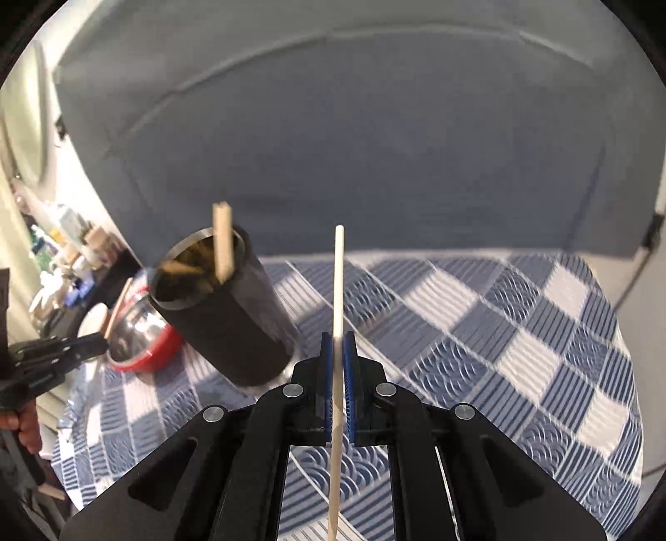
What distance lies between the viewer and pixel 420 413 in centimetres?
6.7

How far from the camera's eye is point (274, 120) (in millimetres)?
258

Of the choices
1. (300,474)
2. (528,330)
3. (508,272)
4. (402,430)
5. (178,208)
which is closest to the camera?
(402,430)

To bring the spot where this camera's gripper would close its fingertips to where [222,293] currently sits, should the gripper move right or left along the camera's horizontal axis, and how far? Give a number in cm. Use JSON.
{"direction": "left", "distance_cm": 8.1}

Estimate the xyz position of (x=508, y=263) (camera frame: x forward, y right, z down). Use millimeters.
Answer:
(318, 262, -21)

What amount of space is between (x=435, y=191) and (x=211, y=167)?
31.0 centimetres

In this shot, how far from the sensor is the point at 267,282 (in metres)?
0.233

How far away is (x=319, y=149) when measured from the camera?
28.0cm

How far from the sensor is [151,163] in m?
0.315

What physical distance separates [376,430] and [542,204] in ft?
1.219

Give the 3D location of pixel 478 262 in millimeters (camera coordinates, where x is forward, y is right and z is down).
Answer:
(335, 216, -22)

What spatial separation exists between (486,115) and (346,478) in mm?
406

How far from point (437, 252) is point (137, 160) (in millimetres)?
525

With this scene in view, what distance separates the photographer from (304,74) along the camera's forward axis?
0.695 feet

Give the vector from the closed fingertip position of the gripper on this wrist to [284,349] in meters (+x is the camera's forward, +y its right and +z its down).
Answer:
(0.127, -0.052, 0.039)

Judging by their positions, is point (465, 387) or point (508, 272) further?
point (508, 272)

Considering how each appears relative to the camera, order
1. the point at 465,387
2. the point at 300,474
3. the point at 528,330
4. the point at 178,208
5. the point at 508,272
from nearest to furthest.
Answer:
the point at 300,474 < the point at 465,387 < the point at 528,330 < the point at 508,272 < the point at 178,208

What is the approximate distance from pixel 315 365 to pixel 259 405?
0.029 m

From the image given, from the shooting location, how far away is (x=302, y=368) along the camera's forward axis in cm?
9.4

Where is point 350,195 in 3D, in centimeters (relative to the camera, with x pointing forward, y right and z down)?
(32.3, 2.4, -10.6)

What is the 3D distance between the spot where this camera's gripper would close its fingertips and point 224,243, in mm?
155

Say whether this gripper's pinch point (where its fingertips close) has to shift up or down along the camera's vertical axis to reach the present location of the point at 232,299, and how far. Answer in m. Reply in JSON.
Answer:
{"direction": "up", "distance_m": 0.020}

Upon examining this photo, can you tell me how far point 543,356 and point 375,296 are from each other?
241 mm

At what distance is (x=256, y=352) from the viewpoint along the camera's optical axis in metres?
0.227

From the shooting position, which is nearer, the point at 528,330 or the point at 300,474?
the point at 300,474

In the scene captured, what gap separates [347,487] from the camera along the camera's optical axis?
18.2cm
